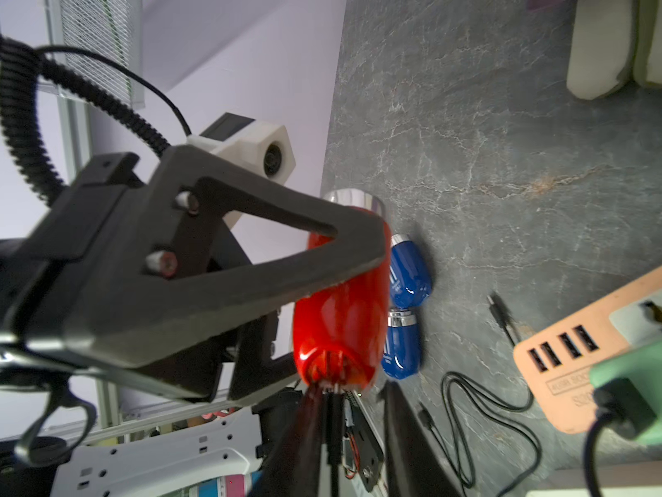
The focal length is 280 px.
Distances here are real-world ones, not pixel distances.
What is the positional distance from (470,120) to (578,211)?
4.57 inches

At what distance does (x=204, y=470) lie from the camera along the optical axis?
34.3cm

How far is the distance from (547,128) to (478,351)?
0.563 ft

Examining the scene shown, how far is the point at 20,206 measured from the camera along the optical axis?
464 millimetres

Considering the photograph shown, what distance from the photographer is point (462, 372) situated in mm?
253

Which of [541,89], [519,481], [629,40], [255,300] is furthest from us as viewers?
[519,481]

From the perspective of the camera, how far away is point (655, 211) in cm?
13.5

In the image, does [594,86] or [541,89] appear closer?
[594,86]

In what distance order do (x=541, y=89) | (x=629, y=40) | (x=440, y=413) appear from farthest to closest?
(x=440, y=413)
(x=541, y=89)
(x=629, y=40)

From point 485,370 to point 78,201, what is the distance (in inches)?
10.88

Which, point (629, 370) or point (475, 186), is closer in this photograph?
point (629, 370)

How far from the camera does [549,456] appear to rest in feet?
0.612

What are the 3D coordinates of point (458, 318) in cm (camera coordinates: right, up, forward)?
(12.1, -6.1, 25.6)

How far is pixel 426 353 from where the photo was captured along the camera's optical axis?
296 mm

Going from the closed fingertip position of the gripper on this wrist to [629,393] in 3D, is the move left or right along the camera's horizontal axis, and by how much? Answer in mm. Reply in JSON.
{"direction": "right", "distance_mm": 94}

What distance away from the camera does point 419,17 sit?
0.294m

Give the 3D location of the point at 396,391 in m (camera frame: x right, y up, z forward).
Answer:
(0.022, -0.044, 0.092)

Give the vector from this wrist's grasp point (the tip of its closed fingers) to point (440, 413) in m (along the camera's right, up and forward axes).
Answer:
(0.105, -0.108, 0.184)

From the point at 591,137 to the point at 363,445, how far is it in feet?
1.420

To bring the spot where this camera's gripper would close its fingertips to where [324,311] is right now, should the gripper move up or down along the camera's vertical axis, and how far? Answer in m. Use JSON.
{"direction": "up", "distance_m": 0.029}

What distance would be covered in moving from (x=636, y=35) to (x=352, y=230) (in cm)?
18.3

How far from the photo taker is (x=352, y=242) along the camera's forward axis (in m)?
0.090

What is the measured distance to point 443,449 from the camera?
27.4 centimetres

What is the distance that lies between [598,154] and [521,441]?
0.196 meters

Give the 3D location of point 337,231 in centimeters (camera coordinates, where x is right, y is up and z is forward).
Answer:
(0.3, 0.5, 9.2)

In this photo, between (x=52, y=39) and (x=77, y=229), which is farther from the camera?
(x=52, y=39)

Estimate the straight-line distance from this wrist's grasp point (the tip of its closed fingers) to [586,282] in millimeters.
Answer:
169
